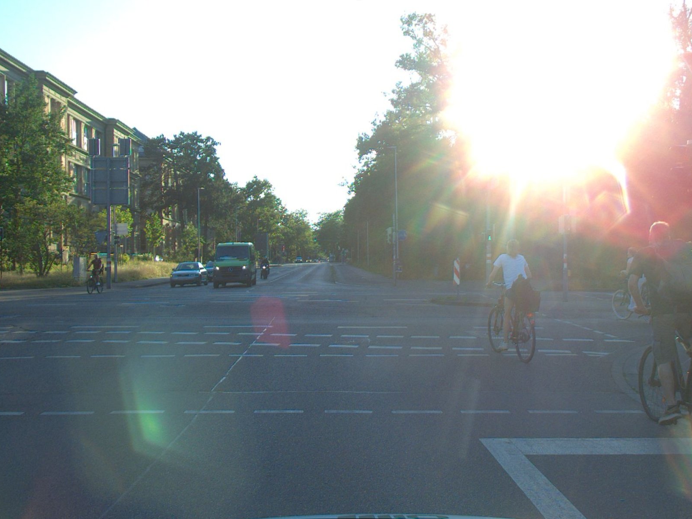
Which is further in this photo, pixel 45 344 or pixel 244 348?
pixel 45 344

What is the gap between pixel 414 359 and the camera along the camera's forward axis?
10.5 m

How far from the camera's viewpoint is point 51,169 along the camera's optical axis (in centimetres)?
4516

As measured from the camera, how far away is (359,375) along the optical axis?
9.15 m

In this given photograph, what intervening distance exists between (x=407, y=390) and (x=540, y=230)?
39.4 metres

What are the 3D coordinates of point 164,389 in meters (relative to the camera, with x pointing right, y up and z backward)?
(-2.11, -1.44, -8.19)

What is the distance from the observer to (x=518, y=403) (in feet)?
24.3

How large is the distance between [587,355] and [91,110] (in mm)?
69986

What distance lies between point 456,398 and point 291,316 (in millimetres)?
10819

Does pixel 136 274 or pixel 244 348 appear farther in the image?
pixel 136 274

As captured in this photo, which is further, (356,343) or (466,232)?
(466,232)

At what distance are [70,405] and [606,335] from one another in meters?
10.1

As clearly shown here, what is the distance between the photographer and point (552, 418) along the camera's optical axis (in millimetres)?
6624

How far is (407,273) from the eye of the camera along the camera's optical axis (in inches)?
1852

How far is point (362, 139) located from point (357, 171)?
334 cm

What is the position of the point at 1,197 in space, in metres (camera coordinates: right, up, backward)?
(-19.87, 3.42, -40.62)

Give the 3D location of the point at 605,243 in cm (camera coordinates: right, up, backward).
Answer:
(1593, 91, -4256)

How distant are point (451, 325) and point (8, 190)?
3416 centimetres

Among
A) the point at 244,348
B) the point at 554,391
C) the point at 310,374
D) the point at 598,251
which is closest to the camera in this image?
the point at 554,391

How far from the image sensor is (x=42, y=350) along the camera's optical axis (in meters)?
12.2

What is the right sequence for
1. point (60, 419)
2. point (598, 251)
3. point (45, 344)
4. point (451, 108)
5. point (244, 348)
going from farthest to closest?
point (451, 108)
point (598, 251)
point (45, 344)
point (244, 348)
point (60, 419)

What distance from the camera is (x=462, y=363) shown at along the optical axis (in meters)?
10.2

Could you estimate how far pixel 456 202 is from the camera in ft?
146
